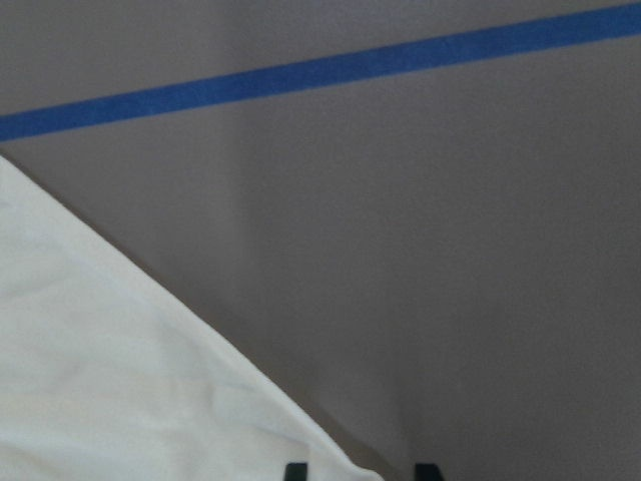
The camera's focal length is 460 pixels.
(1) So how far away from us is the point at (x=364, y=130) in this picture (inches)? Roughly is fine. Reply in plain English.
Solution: In camera coordinates, the point at (x=364, y=130) has a depth of 6 inches.
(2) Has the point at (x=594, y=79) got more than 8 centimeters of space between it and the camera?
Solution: Yes.
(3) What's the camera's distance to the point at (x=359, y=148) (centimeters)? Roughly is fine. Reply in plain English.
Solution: The point at (x=359, y=148) appears at a camera distance of 16 centimeters.
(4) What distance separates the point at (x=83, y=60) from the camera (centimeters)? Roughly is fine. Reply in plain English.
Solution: Seen from the camera, the point at (x=83, y=60) lies at a depth of 18 centimeters.
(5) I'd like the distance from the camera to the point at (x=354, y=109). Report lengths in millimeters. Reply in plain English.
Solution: Seen from the camera, the point at (x=354, y=109) lies at a depth of 162 millimeters.
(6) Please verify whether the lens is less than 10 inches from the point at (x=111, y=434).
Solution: Yes.
